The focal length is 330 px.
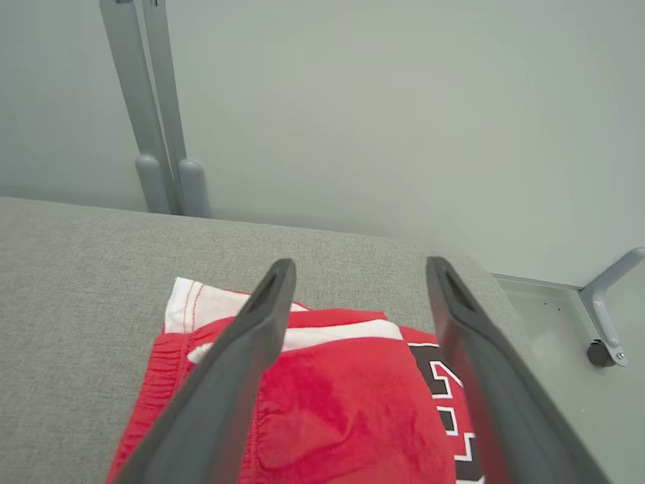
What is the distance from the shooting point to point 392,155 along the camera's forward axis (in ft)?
1.905

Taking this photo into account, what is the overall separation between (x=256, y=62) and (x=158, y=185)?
11.68 inches

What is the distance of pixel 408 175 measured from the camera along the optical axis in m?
0.614

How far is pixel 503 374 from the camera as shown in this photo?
6.5 centimetres

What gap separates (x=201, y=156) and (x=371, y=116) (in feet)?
0.982

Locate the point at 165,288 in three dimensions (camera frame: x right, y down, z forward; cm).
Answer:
(-12.8, 3.8, 28.0)

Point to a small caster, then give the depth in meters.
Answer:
(599,353), 0.771 meters

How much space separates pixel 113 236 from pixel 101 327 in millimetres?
103

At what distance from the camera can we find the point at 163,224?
34.4 cm

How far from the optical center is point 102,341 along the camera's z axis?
24.1cm

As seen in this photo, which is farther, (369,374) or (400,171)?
(400,171)

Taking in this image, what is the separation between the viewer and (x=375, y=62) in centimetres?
46.7

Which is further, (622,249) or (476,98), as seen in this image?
(622,249)

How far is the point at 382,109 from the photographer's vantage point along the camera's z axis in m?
0.520

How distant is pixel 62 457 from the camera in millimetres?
192

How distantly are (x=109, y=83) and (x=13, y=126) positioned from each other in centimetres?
18.9

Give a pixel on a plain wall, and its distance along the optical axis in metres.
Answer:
[422,100], 0.508 metres

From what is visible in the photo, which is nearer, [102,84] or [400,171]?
[102,84]

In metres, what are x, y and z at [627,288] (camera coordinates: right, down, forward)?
(0.929, 0.143, 0.920)
